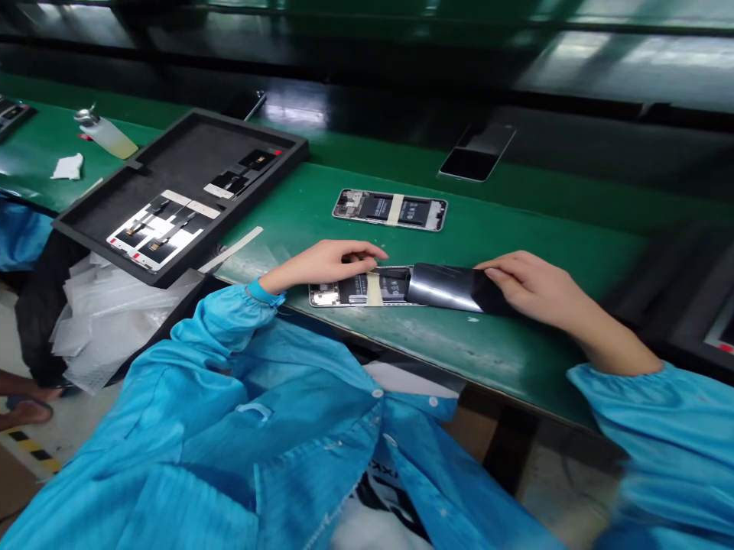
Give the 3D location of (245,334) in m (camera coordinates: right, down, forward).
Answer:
(-0.181, 0.125, 0.332)

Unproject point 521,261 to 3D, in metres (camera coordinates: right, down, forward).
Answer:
(0.178, -0.023, 0.368)

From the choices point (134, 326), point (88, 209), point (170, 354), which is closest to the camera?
point (170, 354)

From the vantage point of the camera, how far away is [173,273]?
311 millimetres

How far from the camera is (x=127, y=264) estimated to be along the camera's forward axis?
286mm

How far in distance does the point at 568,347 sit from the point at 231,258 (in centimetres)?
48.8

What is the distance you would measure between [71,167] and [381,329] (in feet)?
2.57

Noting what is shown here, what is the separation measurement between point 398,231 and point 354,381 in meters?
0.35

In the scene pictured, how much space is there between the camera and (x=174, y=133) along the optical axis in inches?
15.61

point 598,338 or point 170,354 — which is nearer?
point 170,354

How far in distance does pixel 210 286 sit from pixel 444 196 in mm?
444

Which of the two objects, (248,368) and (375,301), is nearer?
(375,301)

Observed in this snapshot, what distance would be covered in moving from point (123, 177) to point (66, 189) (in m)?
0.19

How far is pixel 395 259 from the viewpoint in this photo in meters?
0.40

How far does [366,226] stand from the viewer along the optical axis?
0.40m

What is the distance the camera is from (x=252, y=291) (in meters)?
0.27

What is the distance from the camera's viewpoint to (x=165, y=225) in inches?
12.61

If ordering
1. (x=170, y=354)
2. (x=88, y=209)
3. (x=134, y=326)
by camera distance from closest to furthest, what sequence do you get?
(x=170, y=354)
(x=88, y=209)
(x=134, y=326)

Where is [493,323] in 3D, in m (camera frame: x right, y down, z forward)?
(0.157, 0.086, 0.391)

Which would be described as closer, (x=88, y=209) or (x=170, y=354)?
(x=170, y=354)

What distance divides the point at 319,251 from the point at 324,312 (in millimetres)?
126

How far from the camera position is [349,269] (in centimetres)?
29.5

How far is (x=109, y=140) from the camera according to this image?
0.33 meters
